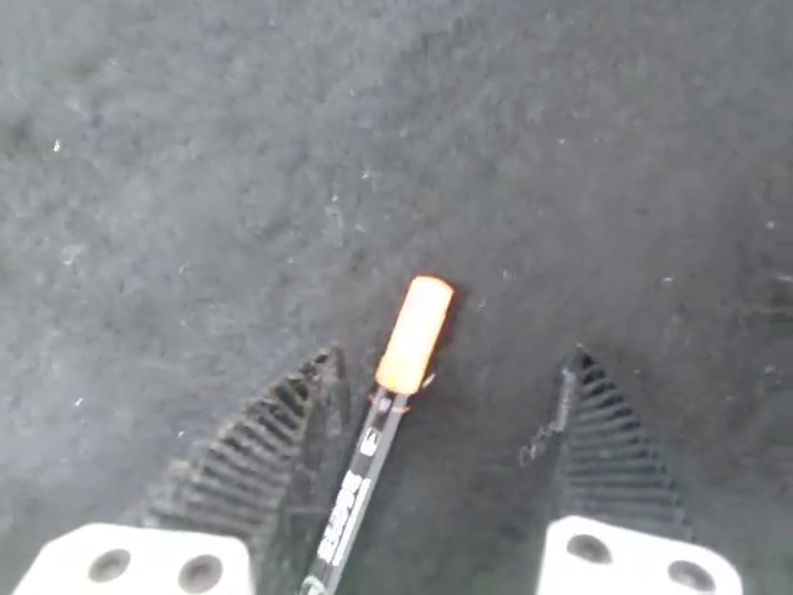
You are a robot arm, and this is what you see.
> What's the z-distance of the orange cap at pixel (415, 331) from the camera (metres)? Reply in plain English.
Around 0.134 metres.
> Looking at the orange cap at pixel (415, 331), how wide is it (metres)? Reply in plain English.
Just about 0.011 metres.
> The orange cap at pixel (415, 331): how long (metres)? Reply in plain English.
Approximately 0.029 metres.
